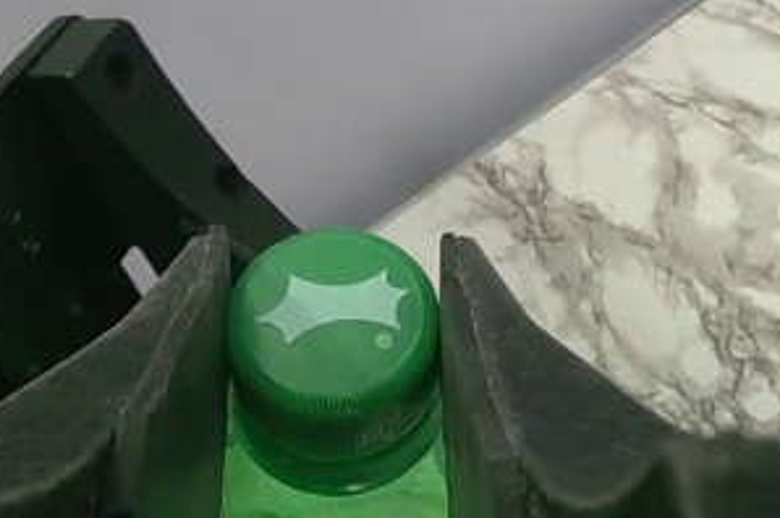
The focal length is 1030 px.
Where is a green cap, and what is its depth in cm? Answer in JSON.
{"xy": [336, 310], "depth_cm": 13.2}
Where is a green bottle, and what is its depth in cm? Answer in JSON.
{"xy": [370, 474], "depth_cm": 13.4}
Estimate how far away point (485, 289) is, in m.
0.118
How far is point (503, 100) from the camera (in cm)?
86.0
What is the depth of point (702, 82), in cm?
80.3
